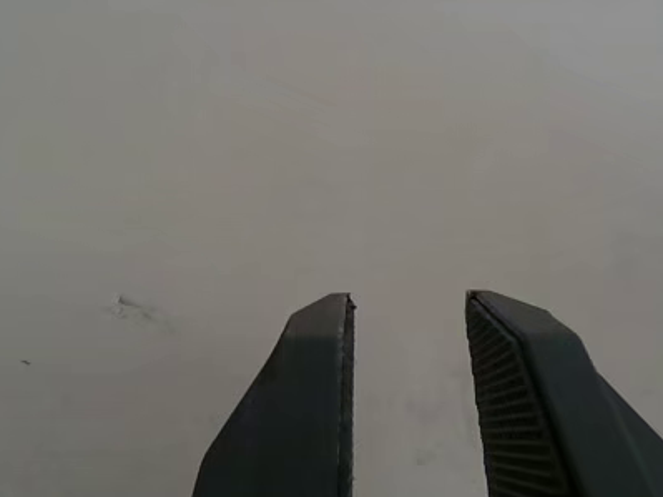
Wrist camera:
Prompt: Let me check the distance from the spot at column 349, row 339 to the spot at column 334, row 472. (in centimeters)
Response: 2.7 cm

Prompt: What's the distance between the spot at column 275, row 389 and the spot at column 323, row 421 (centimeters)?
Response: 0.8 cm

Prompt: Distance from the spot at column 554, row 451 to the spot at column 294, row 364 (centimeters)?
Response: 2.9 cm

